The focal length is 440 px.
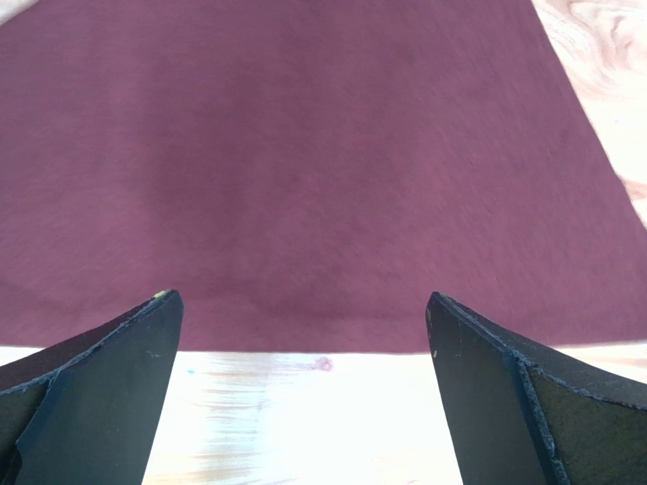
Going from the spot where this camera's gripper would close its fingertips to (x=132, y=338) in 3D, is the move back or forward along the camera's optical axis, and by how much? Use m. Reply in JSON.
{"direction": "back", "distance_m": 0.044}

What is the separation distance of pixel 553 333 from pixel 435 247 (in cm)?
13.3

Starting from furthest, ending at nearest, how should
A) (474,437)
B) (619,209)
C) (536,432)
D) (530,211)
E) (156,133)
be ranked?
(619,209) → (530,211) → (156,133) → (474,437) → (536,432)

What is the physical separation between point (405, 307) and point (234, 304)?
117 mm

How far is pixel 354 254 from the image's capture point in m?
0.28

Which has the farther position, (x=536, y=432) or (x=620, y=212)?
(x=620, y=212)

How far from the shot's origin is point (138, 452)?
0.359 ft

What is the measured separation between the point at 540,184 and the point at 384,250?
0.12m

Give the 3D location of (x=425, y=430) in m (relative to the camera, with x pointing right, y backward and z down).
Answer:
(0.078, -0.336, 0.144)

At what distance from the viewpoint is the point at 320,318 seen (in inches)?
11.37

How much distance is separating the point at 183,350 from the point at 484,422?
0.683ft

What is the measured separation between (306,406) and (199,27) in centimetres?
24.6

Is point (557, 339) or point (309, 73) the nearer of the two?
point (309, 73)

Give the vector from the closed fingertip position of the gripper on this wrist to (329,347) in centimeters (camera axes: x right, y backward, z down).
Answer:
(1.1, -14.7, 5.0)

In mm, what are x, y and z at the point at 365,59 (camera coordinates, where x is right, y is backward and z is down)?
(24, -259, -107)

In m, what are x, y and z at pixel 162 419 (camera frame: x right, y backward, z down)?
(-0.104, -0.275, 0.114)

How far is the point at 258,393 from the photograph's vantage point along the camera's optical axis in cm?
29.0

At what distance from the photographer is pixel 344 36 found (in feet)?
0.83

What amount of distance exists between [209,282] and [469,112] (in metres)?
0.20

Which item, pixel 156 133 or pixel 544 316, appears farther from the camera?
pixel 544 316

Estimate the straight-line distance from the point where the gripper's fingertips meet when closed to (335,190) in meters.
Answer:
0.13

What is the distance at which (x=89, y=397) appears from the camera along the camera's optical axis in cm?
8.4

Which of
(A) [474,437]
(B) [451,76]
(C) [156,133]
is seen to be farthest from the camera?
(B) [451,76]

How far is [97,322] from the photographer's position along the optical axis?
0.25 metres

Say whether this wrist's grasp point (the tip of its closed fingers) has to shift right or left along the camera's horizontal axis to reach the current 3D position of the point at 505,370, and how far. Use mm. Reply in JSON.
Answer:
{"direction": "right", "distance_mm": 45}

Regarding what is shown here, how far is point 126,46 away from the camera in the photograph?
0.732ft

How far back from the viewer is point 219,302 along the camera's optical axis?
0.27m
